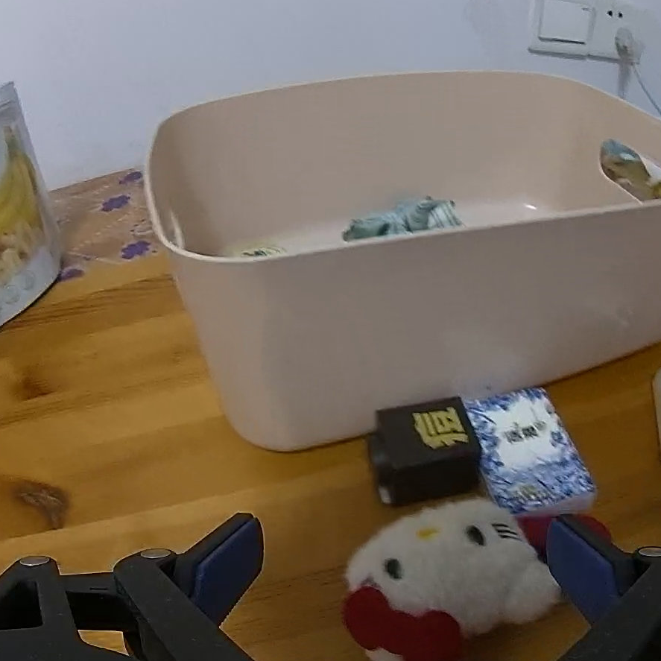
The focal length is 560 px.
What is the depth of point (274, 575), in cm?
21.8
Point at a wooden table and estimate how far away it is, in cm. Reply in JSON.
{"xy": [59, 424], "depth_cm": 26.8}
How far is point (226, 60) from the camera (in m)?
0.462
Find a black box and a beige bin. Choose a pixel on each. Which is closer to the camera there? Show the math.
Black box: pixel (425, 450), depth ≈ 22.8 cm
Beige bin: pixel (446, 305), depth ≈ 20.7 cm
Depths: 20.7 < 22.8
Answer: beige bin
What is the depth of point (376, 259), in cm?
17.8
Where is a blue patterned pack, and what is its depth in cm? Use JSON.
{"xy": [530, 450], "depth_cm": 24.0}
